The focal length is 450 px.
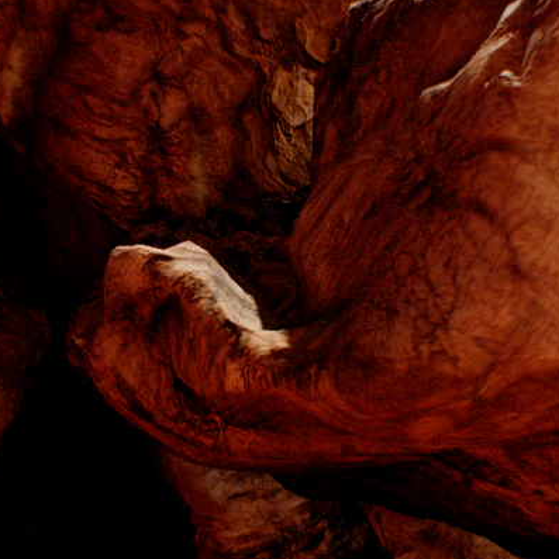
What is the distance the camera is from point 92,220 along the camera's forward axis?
1339 cm

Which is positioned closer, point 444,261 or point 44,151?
point 444,261

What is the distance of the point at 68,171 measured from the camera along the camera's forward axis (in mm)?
13256

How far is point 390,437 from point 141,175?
10655 millimetres

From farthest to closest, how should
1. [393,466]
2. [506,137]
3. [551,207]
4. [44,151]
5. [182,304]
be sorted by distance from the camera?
1. [44,151]
2. [393,466]
3. [182,304]
4. [506,137]
5. [551,207]

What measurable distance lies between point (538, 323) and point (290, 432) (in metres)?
3.17

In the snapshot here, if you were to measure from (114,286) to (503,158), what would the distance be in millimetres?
4825

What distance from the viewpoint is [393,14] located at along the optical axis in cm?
619

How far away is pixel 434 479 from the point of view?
7215mm

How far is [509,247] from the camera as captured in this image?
11.4 ft

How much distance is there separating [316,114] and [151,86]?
211 inches

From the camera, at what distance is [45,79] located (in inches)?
522

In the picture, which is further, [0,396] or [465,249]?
[0,396]

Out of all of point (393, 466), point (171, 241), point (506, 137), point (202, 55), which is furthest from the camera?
point (202, 55)

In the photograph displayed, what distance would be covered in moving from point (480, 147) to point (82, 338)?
296 inches

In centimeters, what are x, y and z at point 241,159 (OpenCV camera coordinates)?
(-120, -362, 1388)

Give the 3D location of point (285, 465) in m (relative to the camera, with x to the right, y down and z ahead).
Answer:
(0.08, 3.01, 7.15)

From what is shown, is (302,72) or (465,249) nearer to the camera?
(465,249)

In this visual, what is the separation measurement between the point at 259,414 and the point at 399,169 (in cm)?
322

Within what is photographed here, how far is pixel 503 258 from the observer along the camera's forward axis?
3.50 metres

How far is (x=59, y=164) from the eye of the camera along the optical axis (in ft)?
44.4

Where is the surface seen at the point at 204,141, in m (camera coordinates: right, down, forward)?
(-2.20, -3.96, 13.13)

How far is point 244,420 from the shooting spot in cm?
560
